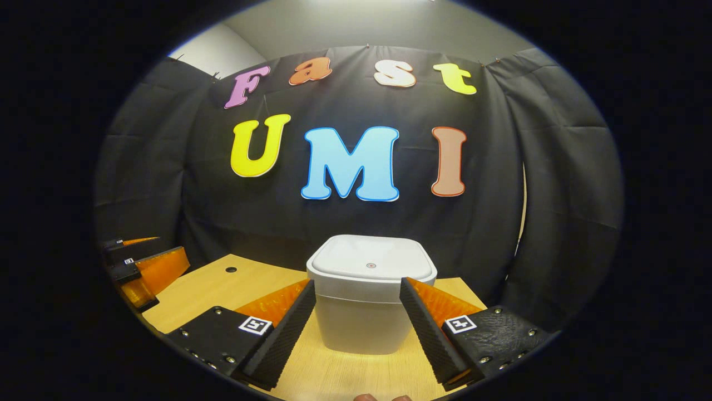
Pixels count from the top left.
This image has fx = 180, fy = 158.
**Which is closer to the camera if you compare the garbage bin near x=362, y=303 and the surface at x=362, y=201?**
The garbage bin near x=362, y=303

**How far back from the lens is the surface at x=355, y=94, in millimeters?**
570mm

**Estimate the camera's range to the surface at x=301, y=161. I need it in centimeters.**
61cm

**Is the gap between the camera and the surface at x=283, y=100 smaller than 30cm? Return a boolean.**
False

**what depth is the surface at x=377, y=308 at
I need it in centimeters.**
19cm

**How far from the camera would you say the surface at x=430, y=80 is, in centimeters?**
54cm

